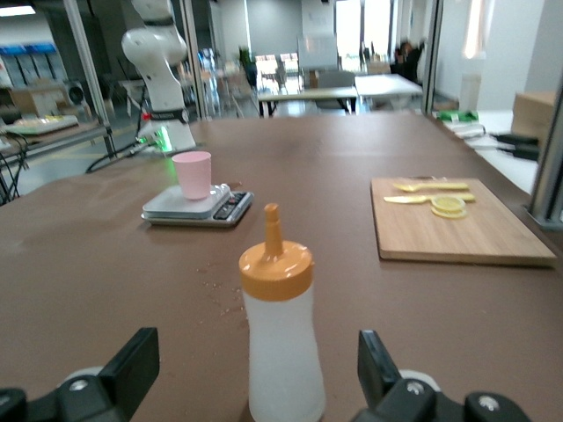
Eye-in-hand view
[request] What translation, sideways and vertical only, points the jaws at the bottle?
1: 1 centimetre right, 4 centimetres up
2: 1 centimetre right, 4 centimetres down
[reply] 2
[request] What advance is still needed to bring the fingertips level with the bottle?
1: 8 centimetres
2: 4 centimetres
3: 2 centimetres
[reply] 1
